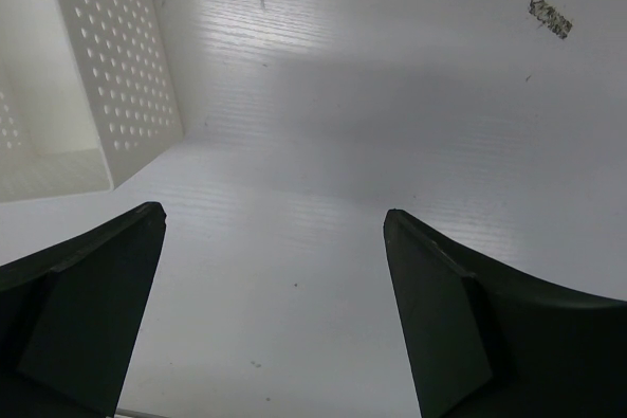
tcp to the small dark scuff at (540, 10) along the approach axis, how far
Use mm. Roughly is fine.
The small dark scuff at (540, 10) is 148 millimetres ahead.
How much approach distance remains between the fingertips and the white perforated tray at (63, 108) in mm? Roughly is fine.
Roughly 138 millimetres.
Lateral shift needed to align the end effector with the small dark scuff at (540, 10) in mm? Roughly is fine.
Just about 156 millimetres right.
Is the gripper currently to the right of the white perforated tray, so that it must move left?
Yes
